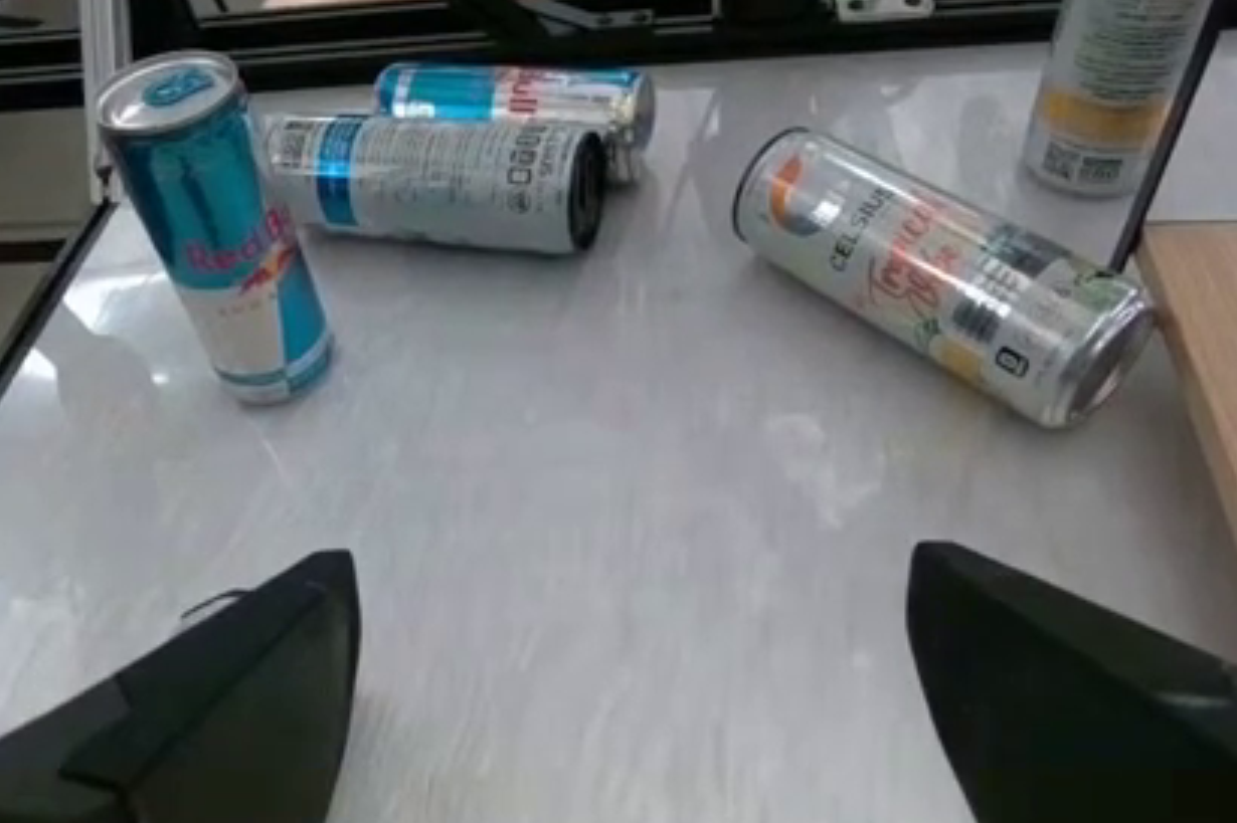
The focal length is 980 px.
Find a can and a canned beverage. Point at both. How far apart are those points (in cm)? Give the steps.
Can: at (478, 185), depth ≈ 42.8 cm
Canned beverage: at (969, 287), depth ≈ 34.4 cm
Difference in the image plane ≈ 18.8 cm
Depth difference = 42.8 − 34.4 = 8.4 cm
Total distance = √(difference in the image plane² + depth difference²) = √(18.8² + 8.4²) = 20.6 cm
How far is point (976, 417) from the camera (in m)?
0.367
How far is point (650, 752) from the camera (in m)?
0.299
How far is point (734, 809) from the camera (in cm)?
28.5
